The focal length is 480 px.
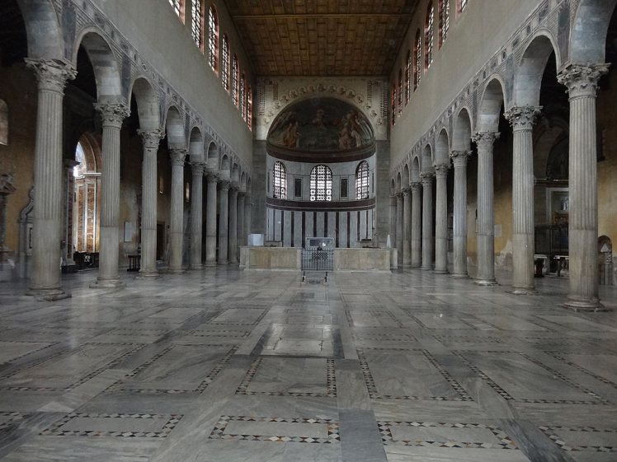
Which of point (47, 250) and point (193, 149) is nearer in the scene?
point (47, 250)

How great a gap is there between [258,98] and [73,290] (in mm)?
28958

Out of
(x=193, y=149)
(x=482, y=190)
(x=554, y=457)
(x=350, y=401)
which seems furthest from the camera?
(x=193, y=149)

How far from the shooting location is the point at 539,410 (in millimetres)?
4051

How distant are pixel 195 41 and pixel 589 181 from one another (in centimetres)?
1863

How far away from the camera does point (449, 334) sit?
742cm

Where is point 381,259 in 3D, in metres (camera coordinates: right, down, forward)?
(3.71, 1.47, 24.23)

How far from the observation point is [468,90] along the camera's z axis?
58.6 ft

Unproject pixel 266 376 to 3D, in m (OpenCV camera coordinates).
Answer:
(-0.44, 1.53, 5.00)

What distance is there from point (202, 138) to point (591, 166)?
1843 cm

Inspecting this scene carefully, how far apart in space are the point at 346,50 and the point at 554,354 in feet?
104

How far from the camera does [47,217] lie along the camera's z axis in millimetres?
10898

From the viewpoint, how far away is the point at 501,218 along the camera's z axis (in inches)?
960

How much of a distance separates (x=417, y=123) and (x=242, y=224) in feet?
52.1

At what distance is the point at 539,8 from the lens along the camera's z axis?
1193 cm

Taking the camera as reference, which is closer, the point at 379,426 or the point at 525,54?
the point at 379,426

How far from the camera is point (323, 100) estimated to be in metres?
40.5

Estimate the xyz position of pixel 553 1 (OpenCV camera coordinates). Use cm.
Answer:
(579, -545, 1130)

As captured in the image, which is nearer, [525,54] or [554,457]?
[554,457]

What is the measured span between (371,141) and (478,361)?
127 ft

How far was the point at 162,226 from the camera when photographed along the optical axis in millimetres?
30547

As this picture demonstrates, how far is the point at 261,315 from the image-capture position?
30.3 ft

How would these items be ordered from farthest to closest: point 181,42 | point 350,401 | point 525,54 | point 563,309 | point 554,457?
point 181,42
point 525,54
point 563,309
point 350,401
point 554,457
